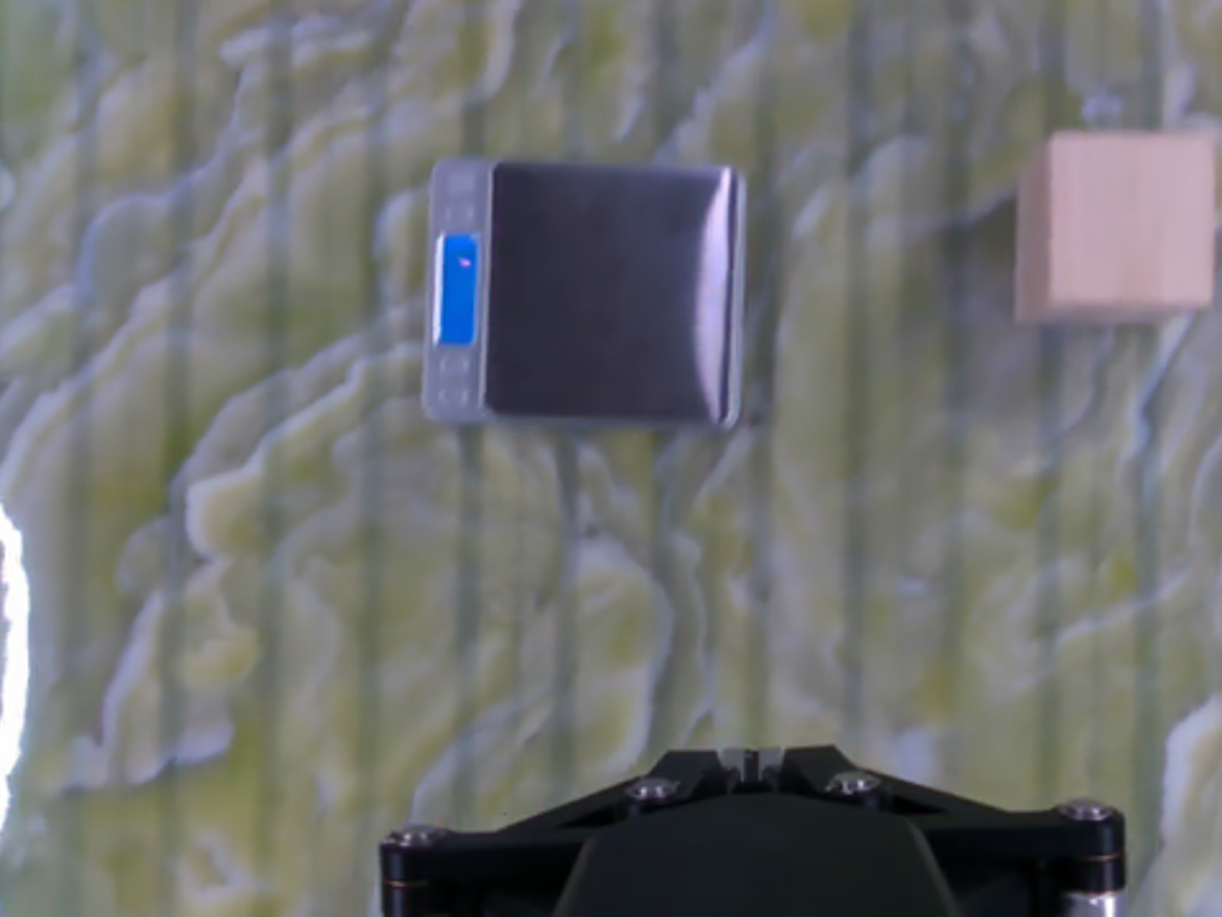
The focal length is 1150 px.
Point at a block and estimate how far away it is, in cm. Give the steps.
Pixel: (1116, 202)
Edge pixels: (1019, 227), (1213, 227)
Apparent size = 1213 − 1019 = 194 px
Physical size ≈ 7.1 cm
Distance from the camera = focal length × physical size ÷ apparent size = 1150 × 7.1 ÷ 194 = 42.1 cm
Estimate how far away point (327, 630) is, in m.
0.475
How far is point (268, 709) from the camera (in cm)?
47.4
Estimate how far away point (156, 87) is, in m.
0.477
